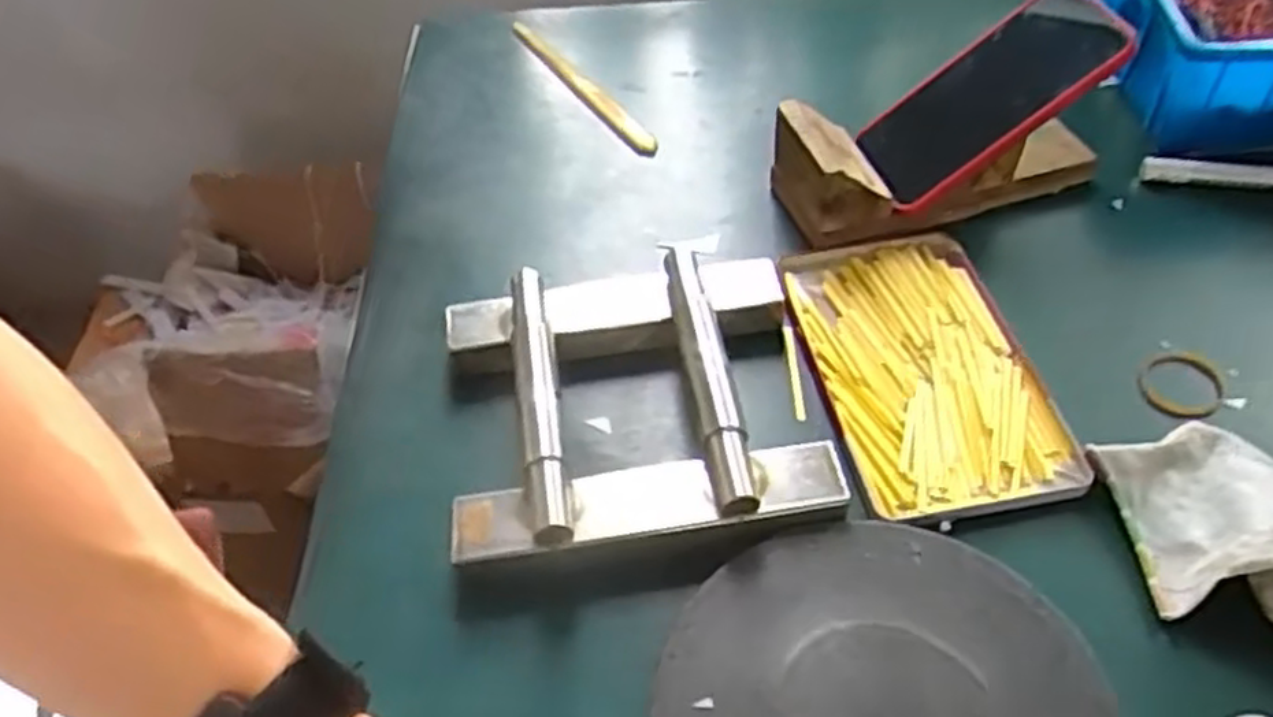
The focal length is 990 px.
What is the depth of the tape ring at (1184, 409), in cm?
55.1
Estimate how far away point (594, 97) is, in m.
0.770
